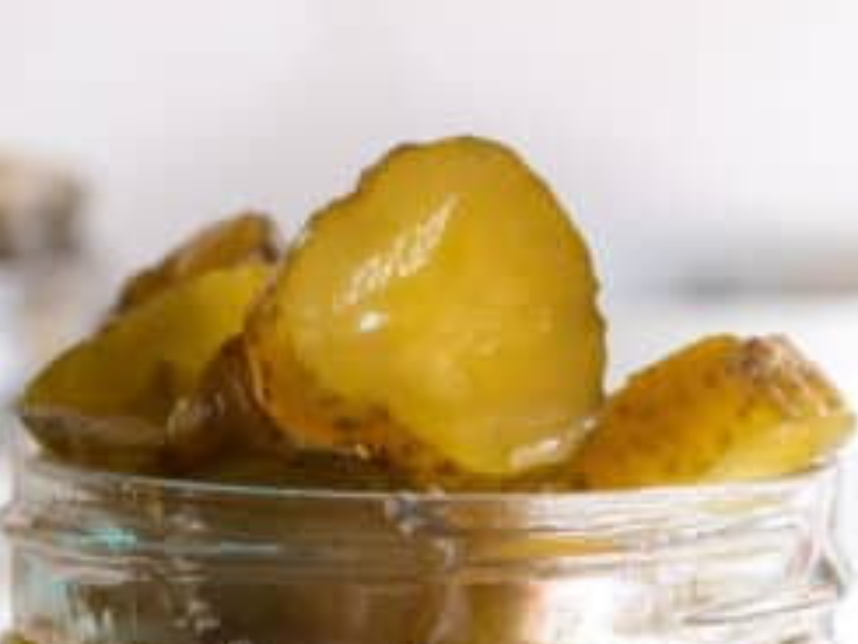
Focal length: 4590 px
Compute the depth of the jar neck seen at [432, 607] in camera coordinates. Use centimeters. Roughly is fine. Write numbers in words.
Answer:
Thirty-seven centimetres.
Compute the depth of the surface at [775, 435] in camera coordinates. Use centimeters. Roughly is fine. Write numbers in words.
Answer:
Thirty-eight centimetres.
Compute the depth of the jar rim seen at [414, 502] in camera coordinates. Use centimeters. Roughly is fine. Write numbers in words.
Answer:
Thirty-seven centimetres.
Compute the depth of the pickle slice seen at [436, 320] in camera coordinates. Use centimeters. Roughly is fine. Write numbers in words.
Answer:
Thirty-seven centimetres.
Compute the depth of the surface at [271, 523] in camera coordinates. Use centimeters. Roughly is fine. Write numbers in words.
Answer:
Thirty-seven centimetres.
